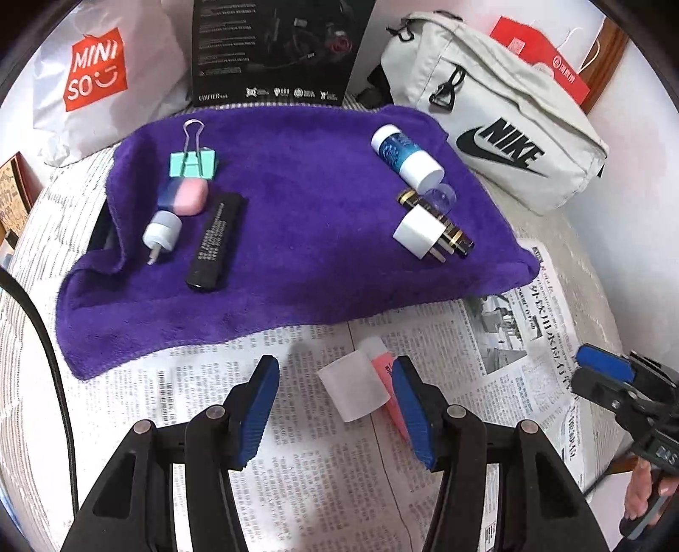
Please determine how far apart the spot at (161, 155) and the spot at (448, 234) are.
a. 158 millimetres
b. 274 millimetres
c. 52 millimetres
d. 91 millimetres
b.
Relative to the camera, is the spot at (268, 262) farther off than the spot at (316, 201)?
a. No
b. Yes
a.
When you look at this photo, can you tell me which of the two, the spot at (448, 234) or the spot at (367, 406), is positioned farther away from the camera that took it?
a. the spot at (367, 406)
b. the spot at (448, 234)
b.
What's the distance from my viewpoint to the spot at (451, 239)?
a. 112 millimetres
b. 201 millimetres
b.
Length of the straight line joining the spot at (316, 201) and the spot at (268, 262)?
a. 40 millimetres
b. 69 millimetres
b.
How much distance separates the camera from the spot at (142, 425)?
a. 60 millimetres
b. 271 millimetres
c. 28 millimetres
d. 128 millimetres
a.
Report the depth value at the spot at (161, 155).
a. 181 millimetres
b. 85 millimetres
a.
